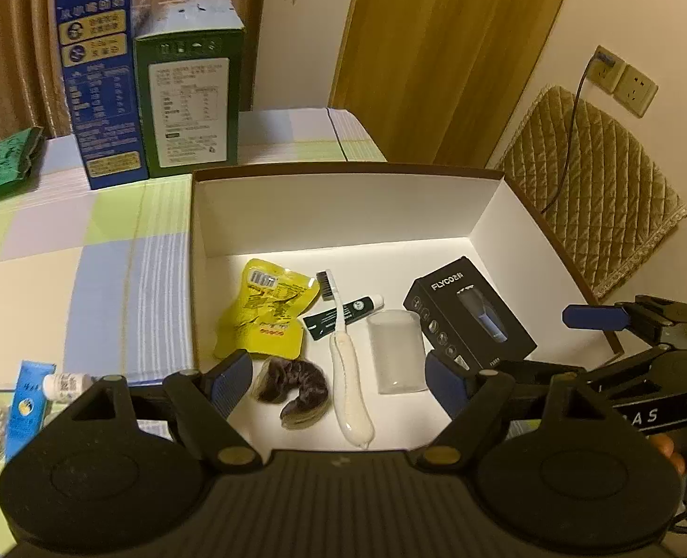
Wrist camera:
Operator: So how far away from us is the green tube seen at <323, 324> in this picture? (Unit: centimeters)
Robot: About 32.8 centimeters.
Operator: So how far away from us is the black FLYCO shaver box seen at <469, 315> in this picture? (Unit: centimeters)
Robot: About 31.9 centimeters.
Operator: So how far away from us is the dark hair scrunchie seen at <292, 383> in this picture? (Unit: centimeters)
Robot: About 26.4 centimeters.
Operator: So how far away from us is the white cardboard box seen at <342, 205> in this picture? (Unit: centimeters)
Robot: About 34.4 centimeters.
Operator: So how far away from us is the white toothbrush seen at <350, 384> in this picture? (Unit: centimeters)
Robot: About 30.0 centimeters.
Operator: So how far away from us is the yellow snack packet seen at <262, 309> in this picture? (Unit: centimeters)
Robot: About 30.5 centimeters.
